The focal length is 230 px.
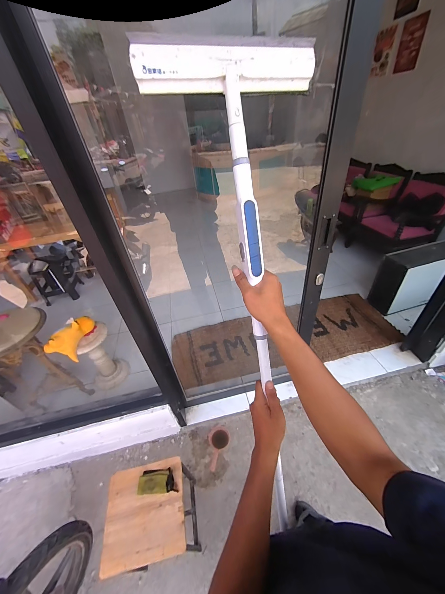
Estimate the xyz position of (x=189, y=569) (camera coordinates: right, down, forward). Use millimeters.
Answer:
(-153, 1248, 1034)

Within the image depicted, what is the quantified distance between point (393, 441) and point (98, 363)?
6.236 feet

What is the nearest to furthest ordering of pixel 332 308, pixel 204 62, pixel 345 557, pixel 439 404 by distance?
pixel 345 557
pixel 204 62
pixel 439 404
pixel 332 308

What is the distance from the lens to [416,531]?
237 millimetres

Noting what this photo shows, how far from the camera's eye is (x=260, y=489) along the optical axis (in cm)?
38.1

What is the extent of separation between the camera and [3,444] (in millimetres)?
1149

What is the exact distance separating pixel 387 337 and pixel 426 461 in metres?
0.78

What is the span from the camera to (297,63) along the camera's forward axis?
357 millimetres

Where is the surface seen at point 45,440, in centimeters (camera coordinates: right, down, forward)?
(-96.8, 78.5, 123.0)

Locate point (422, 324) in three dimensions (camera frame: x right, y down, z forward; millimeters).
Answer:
(1344, 182, 1513)

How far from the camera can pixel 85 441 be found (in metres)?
1.26

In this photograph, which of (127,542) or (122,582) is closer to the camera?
(127,542)

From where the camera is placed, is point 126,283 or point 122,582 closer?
point 126,283

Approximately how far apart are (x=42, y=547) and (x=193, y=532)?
0.60 meters

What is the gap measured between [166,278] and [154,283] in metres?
0.16

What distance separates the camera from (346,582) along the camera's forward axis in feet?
0.76

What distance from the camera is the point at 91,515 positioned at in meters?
1.19

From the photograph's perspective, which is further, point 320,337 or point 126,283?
point 320,337

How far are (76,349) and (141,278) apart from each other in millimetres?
1273

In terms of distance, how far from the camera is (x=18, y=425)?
1.17 metres

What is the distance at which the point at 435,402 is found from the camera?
4.850 ft

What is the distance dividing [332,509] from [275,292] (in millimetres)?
1371

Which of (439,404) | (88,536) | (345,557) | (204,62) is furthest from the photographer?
(439,404)
